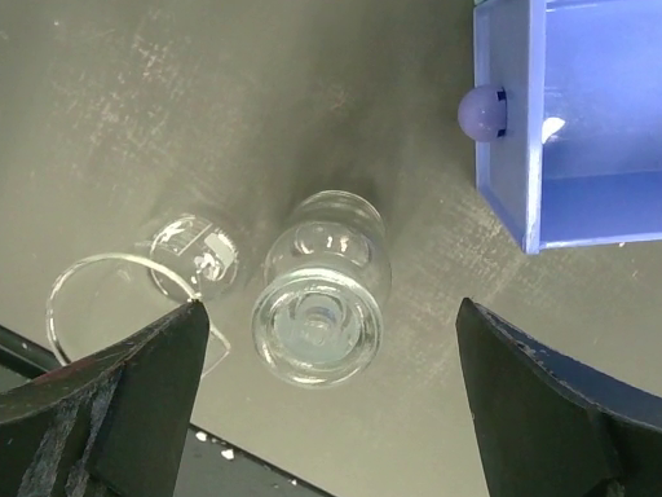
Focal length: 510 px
Input: How much deeper does the surface at <158, 241> sit in the image than the surface at <339, 351>?
a) 169 millimeters b) 92 millimeters
Output: b) 92 millimeters
Input: distance from the small flask at <318, 308> to the blue divided box at <616, 99>?
a) 236 millimeters b) 369 millimeters c) 151 millimeters d) 576 millimeters
Output: c) 151 millimeters
Input: Checking: how far is the surface at <572, 5> from my camera right now?
a) 41 millimeters b) 88 millimeters c) 19 millimeters d) 188 millimeters
Output: d) 188 millimeters
Input: Checking: how far is the surface at <219, 289> from my camera right now?
a) 1149 millimeters b) 243 millimeters c) 528 millimeters
Output: b) 243 millimeters
Input: In this picture, how far from the camera is the small flask at <318, 308>?
a) 88 millimeters b) 142 millimeters
Output: b) 142 millimeters
Input: So how far away from us is the blue divided box at <616, 99> in this picture?
a) 198 millimeters b) 125 millimeters
Output: a) 198 millimeters
Input: distance camera the surface at <268, 430>
a) 266 millimeters b) 457 millimeters
Output: a) 266 millimeters
